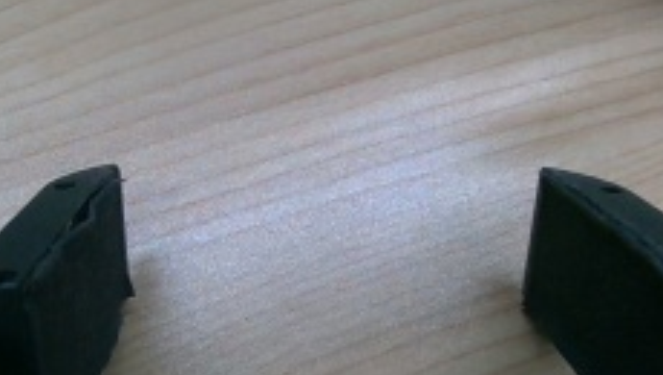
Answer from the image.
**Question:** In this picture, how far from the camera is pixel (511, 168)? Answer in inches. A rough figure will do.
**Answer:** I'd say 5 in.

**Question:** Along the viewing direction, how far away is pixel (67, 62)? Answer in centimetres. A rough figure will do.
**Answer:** Looks like 12 cm.

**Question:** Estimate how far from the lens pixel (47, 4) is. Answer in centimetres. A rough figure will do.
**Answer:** Close to 13 cm.

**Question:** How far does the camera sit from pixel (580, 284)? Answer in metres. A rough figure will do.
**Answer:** Its depth is about 0.08 m.

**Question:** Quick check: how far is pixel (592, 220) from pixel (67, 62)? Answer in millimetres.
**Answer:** Straight line: 101 mm.

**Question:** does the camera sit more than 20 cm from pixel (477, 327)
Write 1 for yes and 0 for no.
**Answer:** 0

